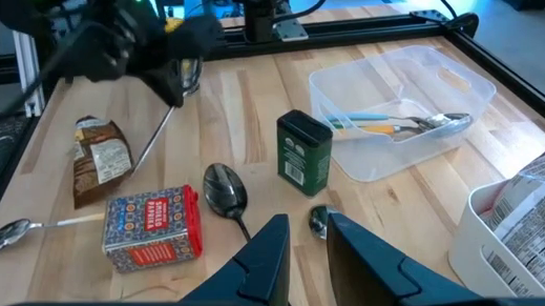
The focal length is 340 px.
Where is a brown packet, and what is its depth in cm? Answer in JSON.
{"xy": [102, 151], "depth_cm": 41.9}
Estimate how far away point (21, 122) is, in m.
0.50
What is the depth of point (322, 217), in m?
0.36
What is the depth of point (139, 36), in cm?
34.8
